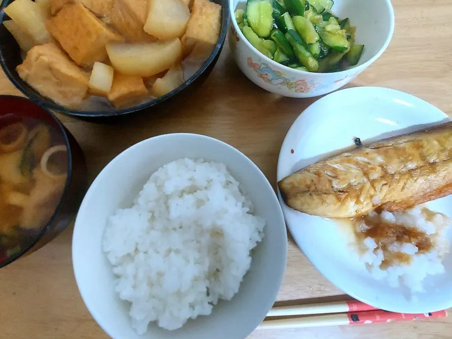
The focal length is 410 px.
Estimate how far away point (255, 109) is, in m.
0.303
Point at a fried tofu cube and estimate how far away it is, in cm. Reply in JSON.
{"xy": [82, 34], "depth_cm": 24.9}
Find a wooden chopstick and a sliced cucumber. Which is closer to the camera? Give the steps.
Wooden chopstick: pixel (346, 319), depth ≈ 24.9 cm
Sliced cucumber: pixel (260, 15), depth ≈ 27.7 cm
Compare the depths: 24.9 < 27.7
Answer: wooden chopstick
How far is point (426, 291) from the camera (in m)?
0.247
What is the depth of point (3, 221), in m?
0.251
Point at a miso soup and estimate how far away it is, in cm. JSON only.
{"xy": [8, 185], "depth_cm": 26.0}
